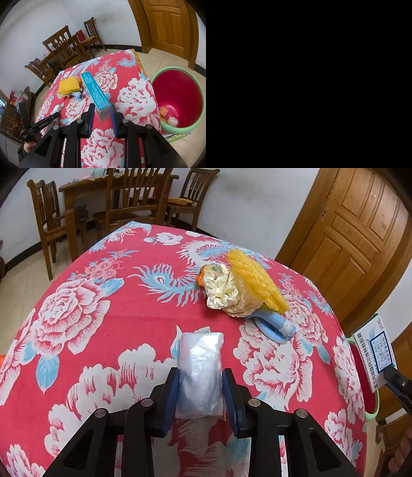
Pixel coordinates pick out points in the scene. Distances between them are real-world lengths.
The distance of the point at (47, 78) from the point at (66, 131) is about one hundred sixty-one centimetres.
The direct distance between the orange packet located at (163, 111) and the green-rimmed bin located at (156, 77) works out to twenty-two centimetres.
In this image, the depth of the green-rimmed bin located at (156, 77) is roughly twenty-five centimetres.
